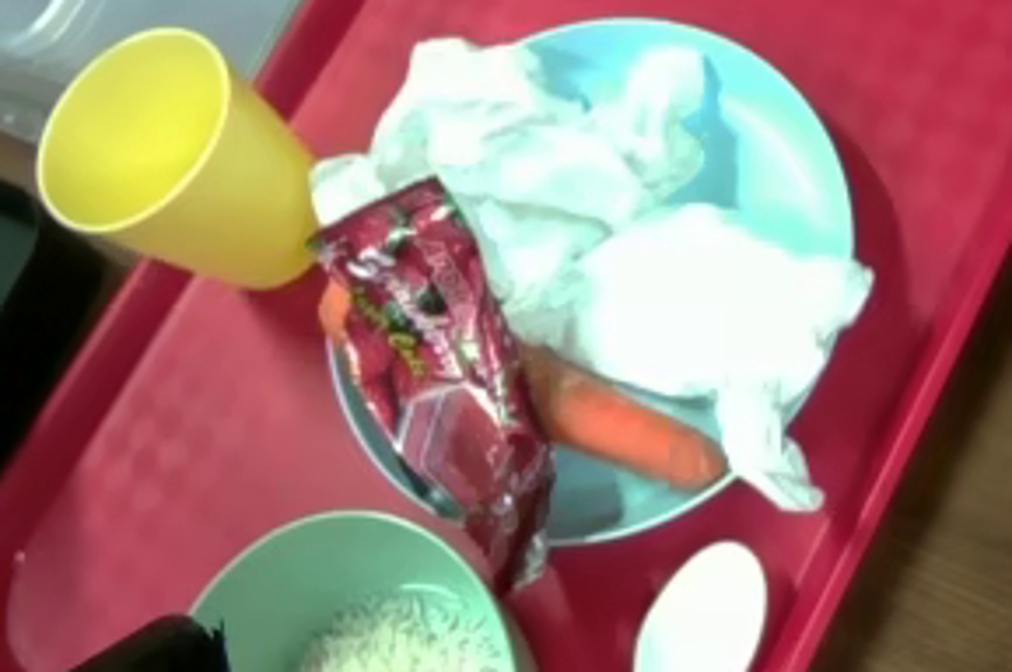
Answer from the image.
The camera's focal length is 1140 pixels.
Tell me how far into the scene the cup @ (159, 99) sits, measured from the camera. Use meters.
0.404

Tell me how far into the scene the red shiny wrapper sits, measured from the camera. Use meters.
0.355

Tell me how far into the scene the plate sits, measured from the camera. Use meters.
0.377

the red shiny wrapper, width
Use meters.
0.049

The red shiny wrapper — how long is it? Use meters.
0.121

